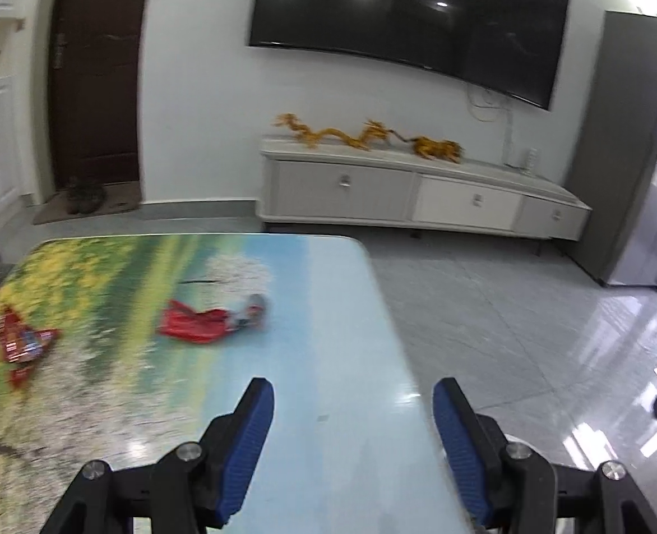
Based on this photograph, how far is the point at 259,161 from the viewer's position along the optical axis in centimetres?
154.7

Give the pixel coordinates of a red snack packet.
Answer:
(20, 345)

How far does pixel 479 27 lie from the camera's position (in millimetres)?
1232

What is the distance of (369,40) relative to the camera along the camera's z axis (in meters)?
1.248

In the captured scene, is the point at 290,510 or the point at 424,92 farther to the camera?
the point at 424,92

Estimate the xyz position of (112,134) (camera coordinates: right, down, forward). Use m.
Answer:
(-1.428, -0.895, 1.828)

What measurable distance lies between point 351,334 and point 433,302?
0.958 metres

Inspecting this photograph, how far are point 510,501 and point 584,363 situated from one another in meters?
1.407

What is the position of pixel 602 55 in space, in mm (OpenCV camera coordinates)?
(1654, -1394, 1322)

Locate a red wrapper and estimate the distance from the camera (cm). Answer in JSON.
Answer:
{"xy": [194, 324], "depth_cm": 33.5}

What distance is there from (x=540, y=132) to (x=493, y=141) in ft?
1.170

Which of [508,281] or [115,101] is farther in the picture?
[115,101]

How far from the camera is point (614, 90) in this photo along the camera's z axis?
51.74 inches

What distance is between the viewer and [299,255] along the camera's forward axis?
504 millimetres

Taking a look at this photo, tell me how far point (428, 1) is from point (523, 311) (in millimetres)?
1443

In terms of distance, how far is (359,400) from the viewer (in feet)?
0.988

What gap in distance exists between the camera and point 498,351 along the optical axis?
105.2 cm

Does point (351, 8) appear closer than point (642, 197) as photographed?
Yes

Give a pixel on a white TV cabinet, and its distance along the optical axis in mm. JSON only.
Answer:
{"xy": [415, 197], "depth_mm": 1458}

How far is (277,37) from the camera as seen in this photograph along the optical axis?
1.187 meters

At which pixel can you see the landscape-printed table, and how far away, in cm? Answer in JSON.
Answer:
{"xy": [337, 343], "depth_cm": 36.3}
